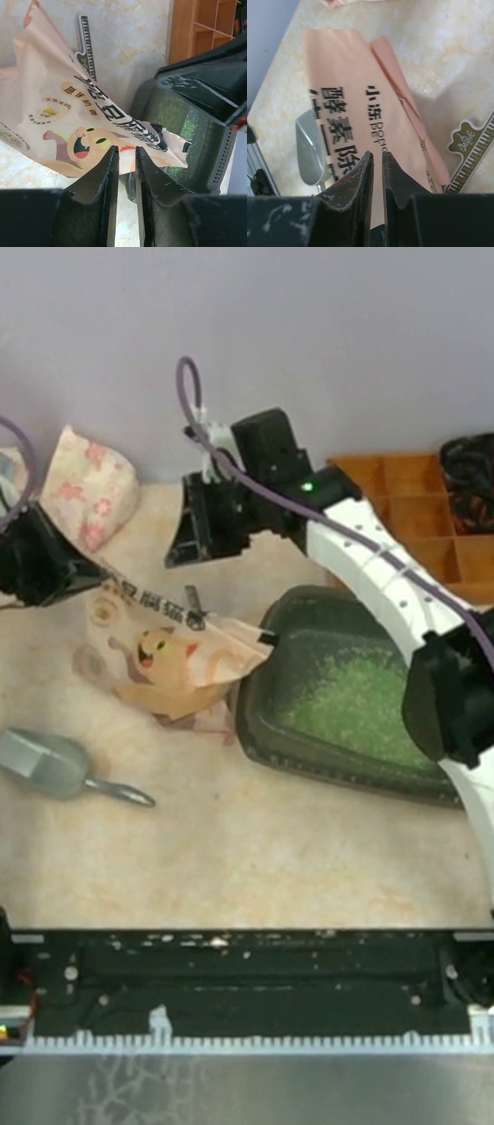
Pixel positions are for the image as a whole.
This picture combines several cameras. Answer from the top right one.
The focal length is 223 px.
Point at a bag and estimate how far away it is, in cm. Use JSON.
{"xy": [346, 67], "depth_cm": 19.8}
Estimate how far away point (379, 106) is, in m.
0.21
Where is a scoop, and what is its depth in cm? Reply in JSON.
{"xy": [309, 149], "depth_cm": 44.8}
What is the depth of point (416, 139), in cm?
24.1
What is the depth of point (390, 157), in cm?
13.0
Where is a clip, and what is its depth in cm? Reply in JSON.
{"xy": [483, 136], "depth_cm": 26.4}
